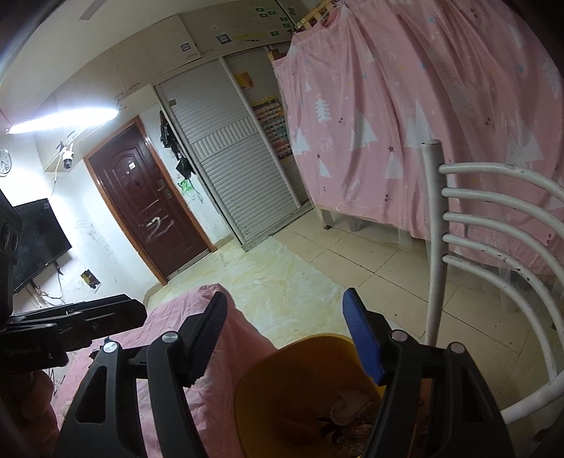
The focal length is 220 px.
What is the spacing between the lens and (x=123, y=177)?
2.026 meters

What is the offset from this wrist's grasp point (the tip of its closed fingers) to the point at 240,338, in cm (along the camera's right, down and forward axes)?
(-6.5, 10.9, 16.5)

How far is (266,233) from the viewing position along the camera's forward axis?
2298mm

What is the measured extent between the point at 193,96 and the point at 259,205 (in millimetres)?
1341

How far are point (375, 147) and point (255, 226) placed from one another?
1510 mm

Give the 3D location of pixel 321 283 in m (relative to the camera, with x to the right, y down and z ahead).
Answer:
(0.248, 0.280, 1.373)

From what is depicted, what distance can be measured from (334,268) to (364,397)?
1127 mm

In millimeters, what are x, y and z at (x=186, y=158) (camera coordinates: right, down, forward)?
(-920, -779, 1807)

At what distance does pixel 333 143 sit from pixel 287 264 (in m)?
0.981

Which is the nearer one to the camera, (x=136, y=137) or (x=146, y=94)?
(x=146, y=94)

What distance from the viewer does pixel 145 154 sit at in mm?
2071

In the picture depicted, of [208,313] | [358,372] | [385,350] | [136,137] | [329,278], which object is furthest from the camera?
[136,137]

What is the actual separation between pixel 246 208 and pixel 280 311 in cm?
118.9

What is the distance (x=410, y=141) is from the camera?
0.806 meters

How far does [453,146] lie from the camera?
0.589 metres

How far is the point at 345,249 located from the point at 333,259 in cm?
12.0

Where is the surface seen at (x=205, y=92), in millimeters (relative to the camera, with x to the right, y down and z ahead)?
(-761, -1440, 1646)

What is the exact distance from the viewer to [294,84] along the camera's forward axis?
1.232 m

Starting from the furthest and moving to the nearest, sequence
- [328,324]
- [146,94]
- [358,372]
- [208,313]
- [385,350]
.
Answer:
1. [146,94]
2. [328,324]
3. [358,372]
4. [208,313]
5. [385,350]

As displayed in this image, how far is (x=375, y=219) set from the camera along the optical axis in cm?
121.3

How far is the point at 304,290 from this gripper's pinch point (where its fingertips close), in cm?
129.9

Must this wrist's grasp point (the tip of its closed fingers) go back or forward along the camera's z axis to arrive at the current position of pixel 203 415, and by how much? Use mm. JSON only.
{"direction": "forward", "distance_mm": 23}

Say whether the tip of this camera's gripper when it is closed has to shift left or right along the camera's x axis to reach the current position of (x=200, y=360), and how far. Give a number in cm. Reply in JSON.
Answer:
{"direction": "left", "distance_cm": 3.5}

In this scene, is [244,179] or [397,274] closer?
[397,274]

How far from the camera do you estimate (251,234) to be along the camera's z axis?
2.251m

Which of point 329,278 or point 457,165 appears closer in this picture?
point 457,165

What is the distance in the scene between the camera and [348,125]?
107.2 centimetres
